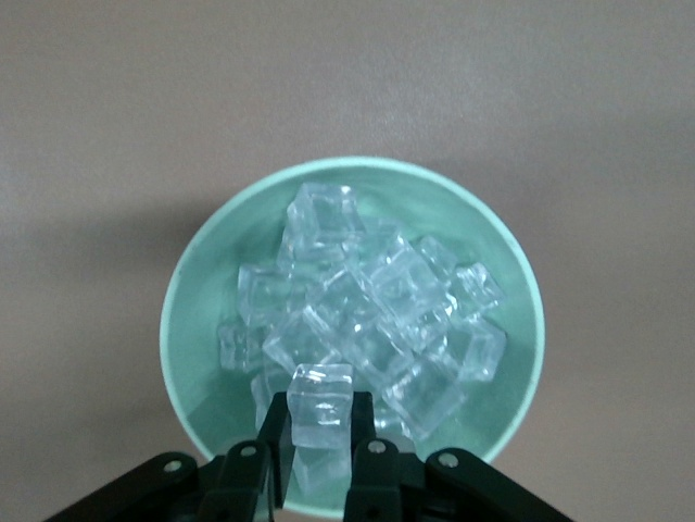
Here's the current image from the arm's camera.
The distance from the camera to pixel 418,108 is 180mm.
Going straight from pixel 47,163 to pixel 545,158 covers 218mm.
Pixel 198,106 appears at a camera distance of 177mm.
Between pixel 58,207 and pixel 318,163, the more distant from the lens is pixel 58,207.
The camera is separated from pixel 545,158 by 186mm.
Measured point to point, pixel 418,108 and pixel 58,207 are 164mm apart.
A straight line from pixel 198,106 to pixel 53,46 would be 62mm long.
